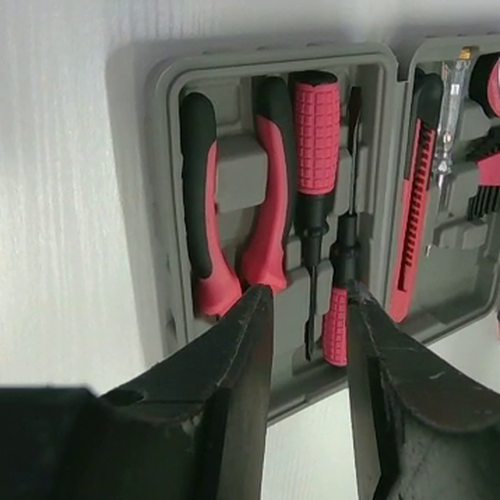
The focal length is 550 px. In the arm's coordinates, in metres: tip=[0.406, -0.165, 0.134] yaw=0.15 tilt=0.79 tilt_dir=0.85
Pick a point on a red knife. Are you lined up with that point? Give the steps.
Red knife: pixel (416, 212)
Where the gripper would land if it went straight down: (169, 204)
Offset right in the picture ≈ 0.153 m
Offset up in the picture ≈ -0.042 m
Picture right, in the arm's axes = (cos(yaw), sin(yaw)) = (cos(0.15), sin(0.15)) = (0.989, 0.149)
Picture up, in the arm's axes = (-sin(yaw), cos(yaw)) = (-0.149, 0.989)
Move = offset right * picture right + offset up * picture up = 0.153 * (0.989, 0.149) + (-0.042) * (-0.149, 0.989) = (0.158, -0.019) m
New position = tip + move = (0.406, -0.165) + (0.158, -0.019) = (0.564, -0.184) m
Length of the move = sqrt(0.158^2 + (-0.019)^2) = 0.159 m
Lined up (within 0.02 m)? 0.159 >= 0.02, so no
